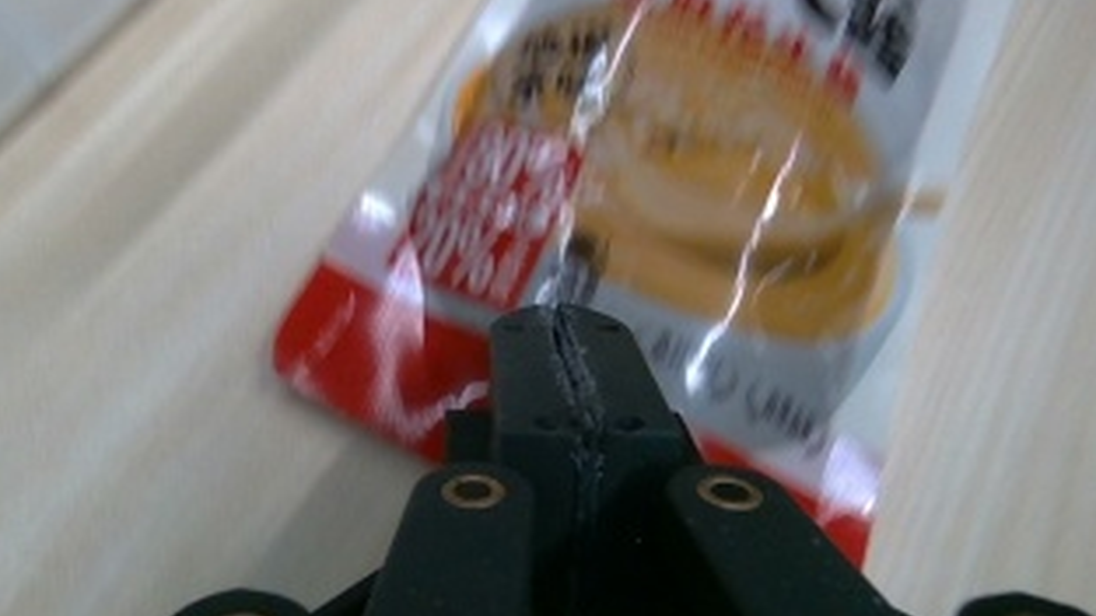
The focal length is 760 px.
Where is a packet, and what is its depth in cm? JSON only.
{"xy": [670, 162], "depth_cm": 11.8}
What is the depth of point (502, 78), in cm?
12.6
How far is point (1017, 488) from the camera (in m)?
0.125
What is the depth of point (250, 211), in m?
0.129
